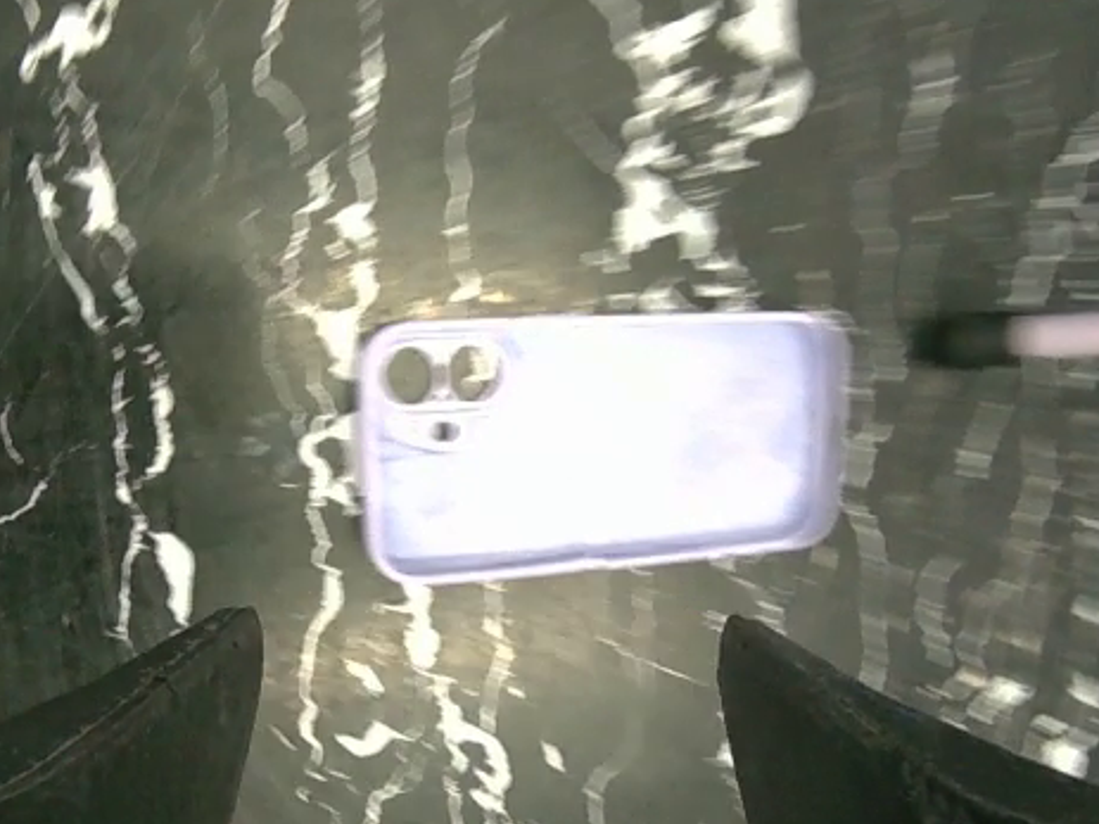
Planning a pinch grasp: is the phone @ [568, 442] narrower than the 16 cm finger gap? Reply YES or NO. YES
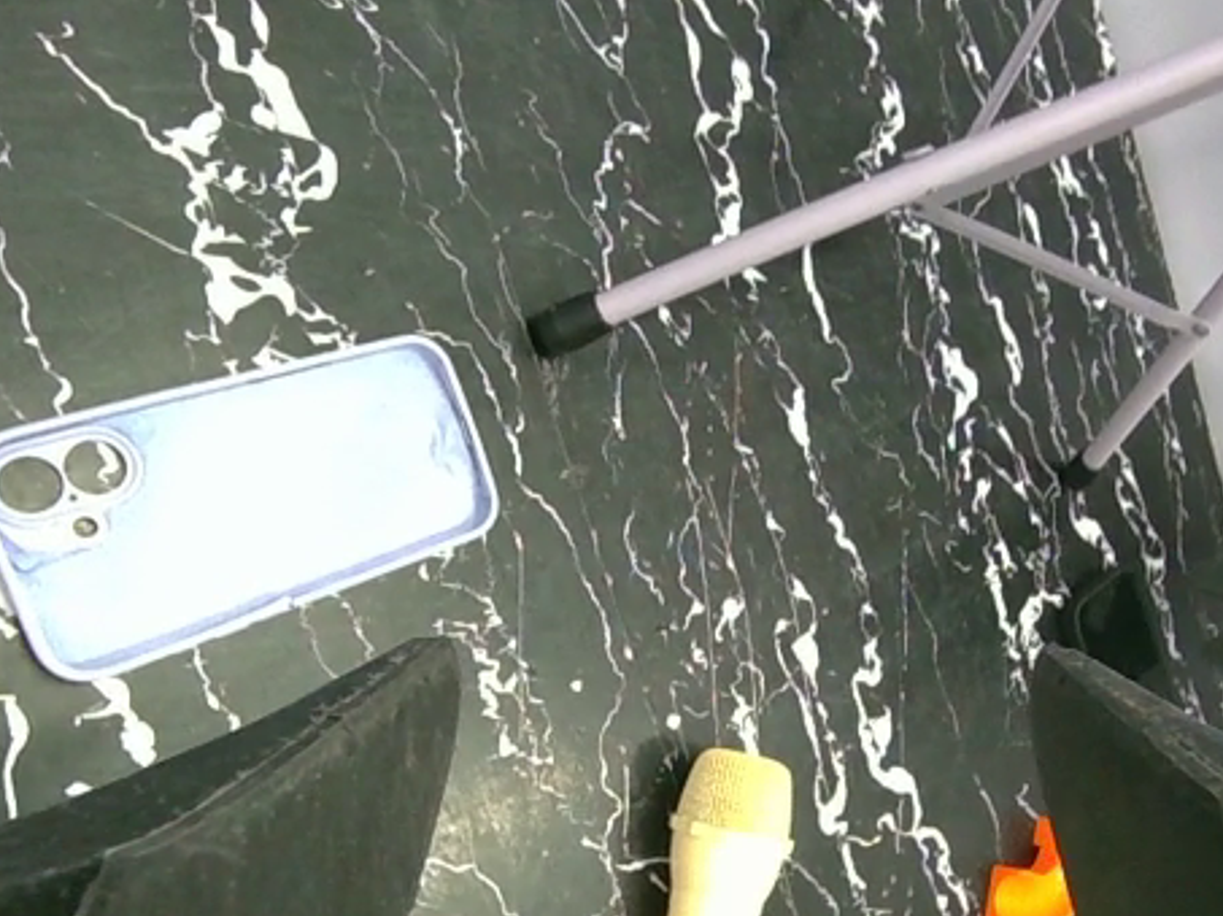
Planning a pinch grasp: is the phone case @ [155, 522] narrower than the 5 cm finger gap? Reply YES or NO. NO
